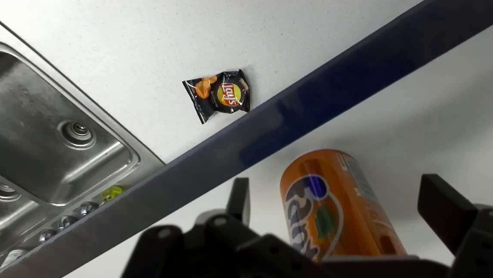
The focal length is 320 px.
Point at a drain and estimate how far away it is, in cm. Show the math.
Location: (77, 133)
Endpoints: (62, 134), (94, 134)
Size in the image = 94 - 62 = 32 px
True size ~ 9.0 cm
Distance = focal length * true size / size in the image = 320 * 9.0 / 32 = 90.0 cm
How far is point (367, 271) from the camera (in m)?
0.093
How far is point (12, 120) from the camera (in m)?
0.898
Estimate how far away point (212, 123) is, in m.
0.920
